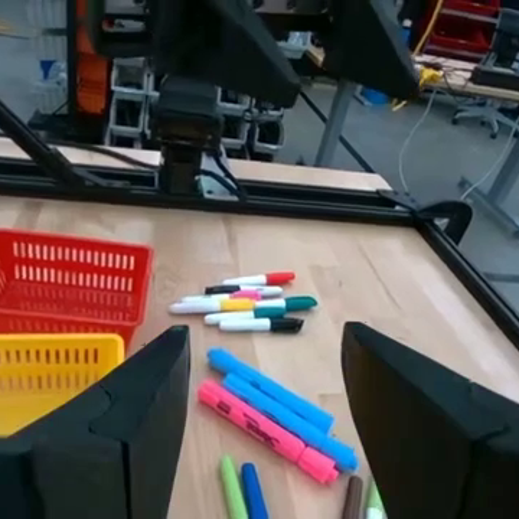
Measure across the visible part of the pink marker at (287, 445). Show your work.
Real span ≈ 12.0 cm
Edge pixels: (201, 387), (335, 477)
Apparent span = √((335 - 201)² + (477 - 387)²) = 161 px
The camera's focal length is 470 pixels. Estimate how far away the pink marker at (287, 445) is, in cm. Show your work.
Depth = focal length × real span / apparent span = 470 × 12.0 / 161 = 35.0 cm
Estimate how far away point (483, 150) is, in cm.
381.7
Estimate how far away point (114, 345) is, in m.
0.351
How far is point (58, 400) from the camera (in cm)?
36.3
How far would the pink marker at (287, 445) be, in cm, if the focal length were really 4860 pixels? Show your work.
Depth = focal length × real span / apparent span = 4860 × 12.0 / 161 = 362.2 cm
